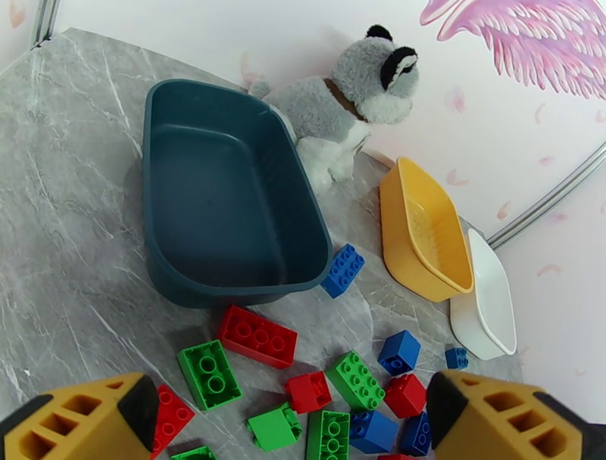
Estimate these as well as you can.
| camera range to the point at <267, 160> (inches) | 14.4 |
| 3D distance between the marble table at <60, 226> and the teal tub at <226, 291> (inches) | 6.4 |
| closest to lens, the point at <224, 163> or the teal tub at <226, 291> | teal tub at <226, 291> |
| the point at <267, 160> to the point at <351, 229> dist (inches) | 5.9 |
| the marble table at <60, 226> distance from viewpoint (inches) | 8.5 |
